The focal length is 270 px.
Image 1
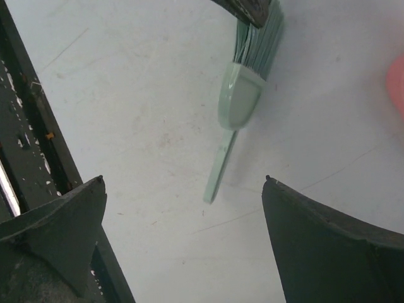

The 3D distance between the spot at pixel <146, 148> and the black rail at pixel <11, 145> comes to 15 centimetres.
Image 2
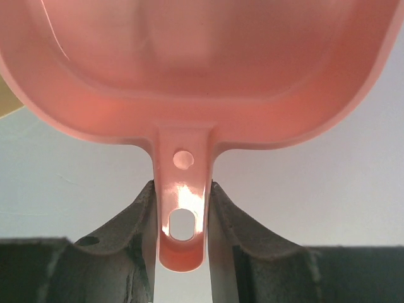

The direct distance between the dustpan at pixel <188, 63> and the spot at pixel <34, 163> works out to 18 centimetres.
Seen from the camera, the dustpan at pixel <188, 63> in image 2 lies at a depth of 13 centimetres.
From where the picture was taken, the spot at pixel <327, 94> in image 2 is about 11 centimetres away.
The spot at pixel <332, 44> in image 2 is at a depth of 12 centimetres.
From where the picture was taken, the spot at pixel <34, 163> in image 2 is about 22 centimetres away.
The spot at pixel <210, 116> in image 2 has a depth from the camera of 12 centimetres.
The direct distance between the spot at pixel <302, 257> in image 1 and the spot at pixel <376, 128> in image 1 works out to 28 centimetres.
